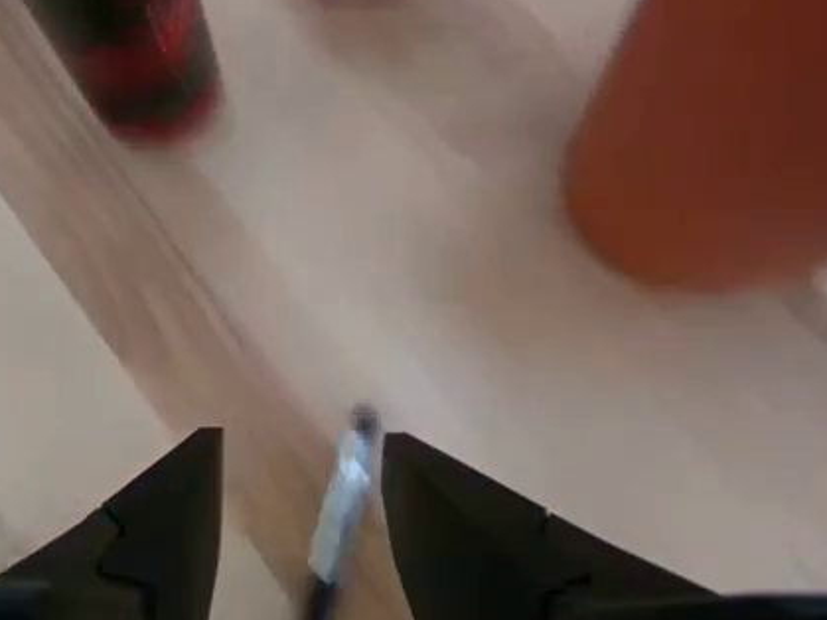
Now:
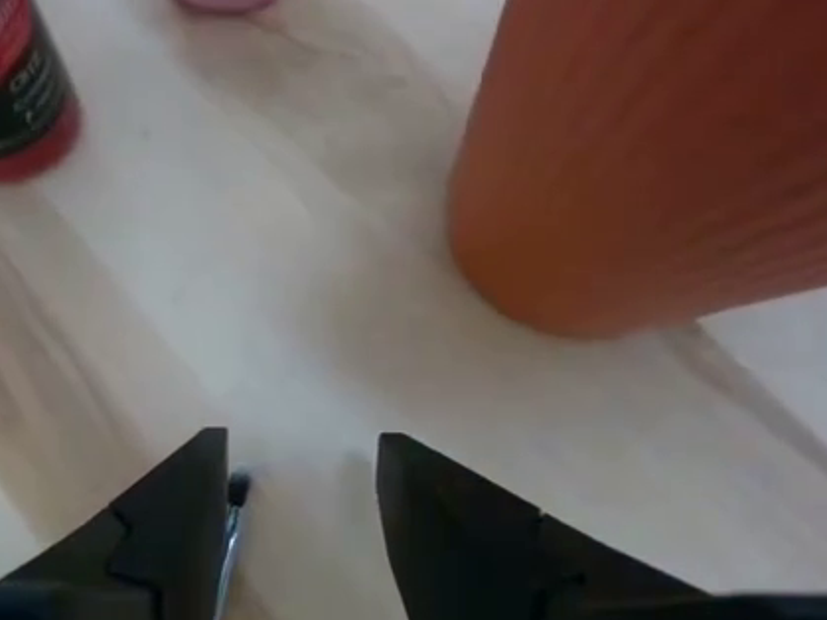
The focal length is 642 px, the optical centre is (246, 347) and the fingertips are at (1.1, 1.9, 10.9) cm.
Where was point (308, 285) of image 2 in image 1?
[429, 243]
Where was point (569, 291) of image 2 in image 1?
[687, 248]
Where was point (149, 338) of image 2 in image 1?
[284, 291]
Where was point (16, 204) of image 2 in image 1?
[164, 166]
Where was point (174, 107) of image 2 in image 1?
[309, 81]
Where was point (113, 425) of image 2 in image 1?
[255, 368]
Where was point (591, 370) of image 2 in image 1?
[701, 325]
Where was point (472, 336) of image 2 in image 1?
[584, 291]
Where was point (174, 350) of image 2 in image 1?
[306, 302]
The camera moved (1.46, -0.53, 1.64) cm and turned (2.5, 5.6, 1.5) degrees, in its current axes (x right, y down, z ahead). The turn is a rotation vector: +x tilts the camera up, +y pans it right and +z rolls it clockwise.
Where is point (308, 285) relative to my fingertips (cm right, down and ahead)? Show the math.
In image 1: (429, 243)
Lens distortion: small
With the camera's turn undone = (429, 243) rotated by (-2.5, -5.6, -1.5) degrees = (360, 270)
Disparity in x = 360 − 308 = 52 px
Pixels from centre = 360 − 246 = 114 px
Depth = (focal length × move right − pixels from centre × move ahead) ÷ disparity = (642 × 1.46 − 114 × 1.64) ÷ 52 = (937.32 − 186.96) ÷ 52 = 750.36 ÷ 52 = 14.4 cm
Right of the camera = (x − centre x) × depth ÷ focal length = (308 − 246) × 14.4 ÷ 642 = 1.4 cm
Down from the camera = (y − centre y) × depth ÷ focal length = (285 − 347) × 14.4 ÷ 642 = -1.4 cm
From the fingertips = (right, down, depth) − fingertips = (1.4, -1.4, 14.4) − (1.1, 1.9, 10.9) = (0.3, -3.3, 3.5) cm
Between the fingers? no
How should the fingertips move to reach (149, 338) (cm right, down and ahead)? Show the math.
In image 1: (284, 291)
Lens distortion: small
With the camera's turn undone = (284, 291) rotated by (-2.5, -5.6, -1.5) degrees = (220, 319)
Disparity in x = 220 − 149 = 71 px
Pixels from centre = 220 − 246 = -26 px
Depth = (focal length × move right − pixels from centre × move ahead) ÷ disparity = (642 × 1.46 − (-26) × 1.64) ÷ 71 = (937.32 − (-42.64)) ÷ 71 = 979.96 ÷ 71 = 13.8 cm
Right of the camera = (x − centre x) × depth ÷ focal length = (149 − 246) × 13.8 ÷ 642 = -2.1 cm
Down from the camera = (y − centre y) × depth ÷ focal length = (338 − 347) × 13.8 ÷ 642 = -0.2 cm
From the fingertips = (right, down, depth) − fingertips = (-2.1, -0.2, 13.8) − (1.1, 1.9, 10.9) = (-3.2, -2.1, 2.9) cm
Between the fingers? no
